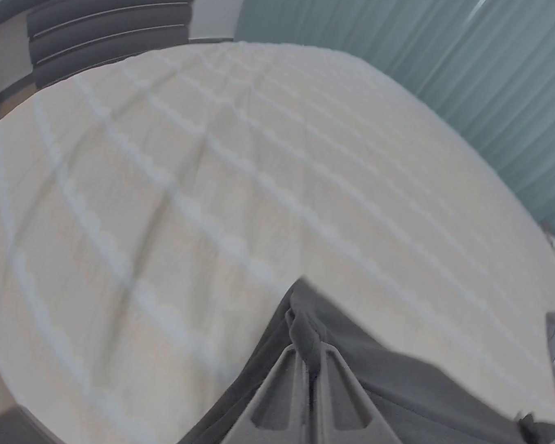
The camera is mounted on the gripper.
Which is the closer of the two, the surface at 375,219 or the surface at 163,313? the surface at 163,313
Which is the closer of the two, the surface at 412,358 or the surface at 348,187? the surface at 412,358
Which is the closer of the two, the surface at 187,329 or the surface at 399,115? the surface at 187,329
